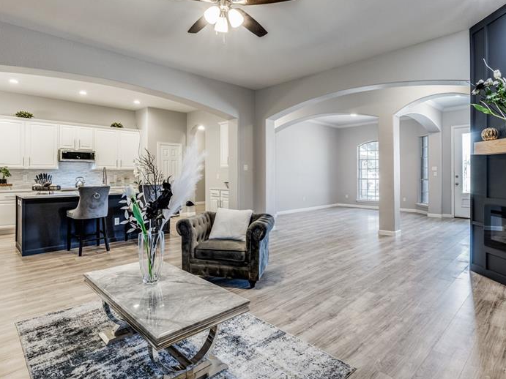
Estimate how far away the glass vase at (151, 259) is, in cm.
213.9
